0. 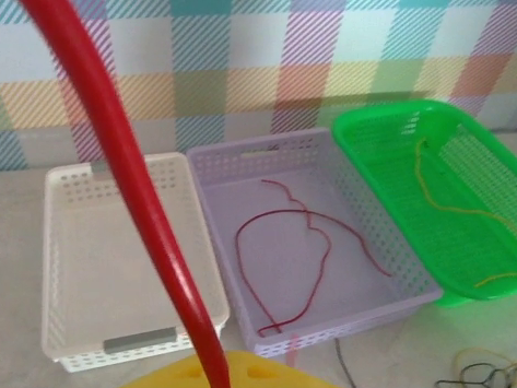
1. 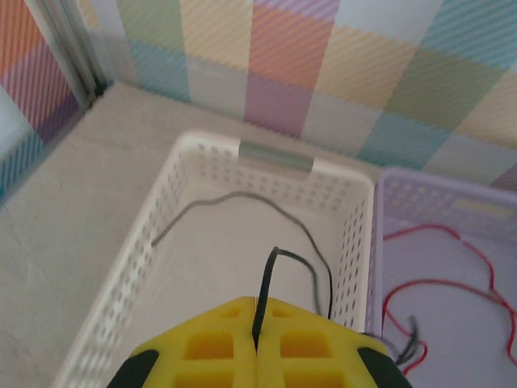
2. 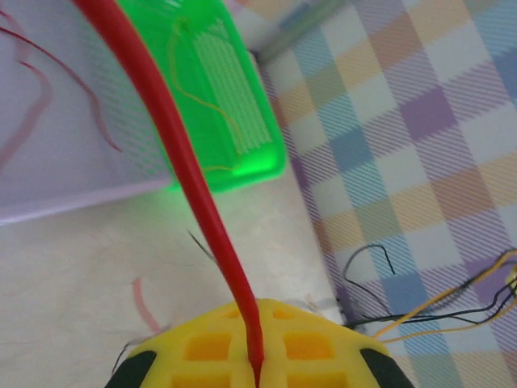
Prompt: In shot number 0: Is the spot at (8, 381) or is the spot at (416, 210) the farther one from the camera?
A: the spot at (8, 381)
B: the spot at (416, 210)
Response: B

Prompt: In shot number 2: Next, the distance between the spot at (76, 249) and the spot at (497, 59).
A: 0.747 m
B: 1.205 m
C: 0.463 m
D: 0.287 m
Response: A

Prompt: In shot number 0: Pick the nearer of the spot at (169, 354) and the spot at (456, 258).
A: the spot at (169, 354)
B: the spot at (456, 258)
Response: A

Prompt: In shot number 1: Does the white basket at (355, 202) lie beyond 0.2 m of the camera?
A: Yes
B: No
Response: A

